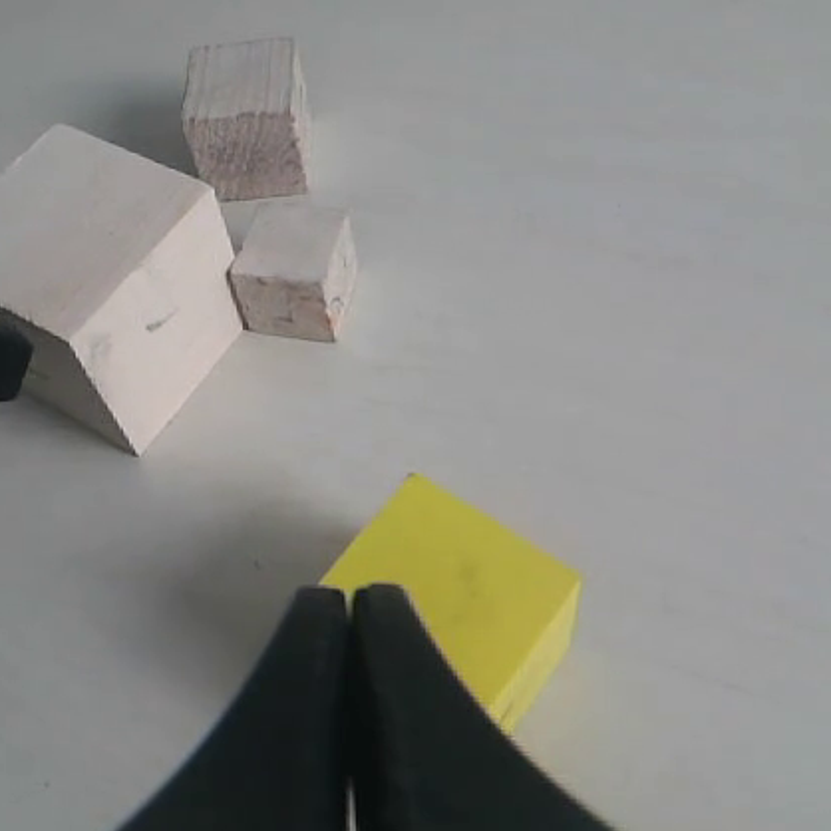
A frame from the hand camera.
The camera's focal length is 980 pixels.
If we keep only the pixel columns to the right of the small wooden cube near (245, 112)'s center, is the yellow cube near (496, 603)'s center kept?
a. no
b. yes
b. yes
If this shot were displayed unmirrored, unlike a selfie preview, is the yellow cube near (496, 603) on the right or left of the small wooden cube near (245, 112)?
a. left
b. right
b. right
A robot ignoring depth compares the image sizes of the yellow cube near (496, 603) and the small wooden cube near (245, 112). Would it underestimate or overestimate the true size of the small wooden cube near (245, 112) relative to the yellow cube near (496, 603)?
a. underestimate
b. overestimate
a. underestimate
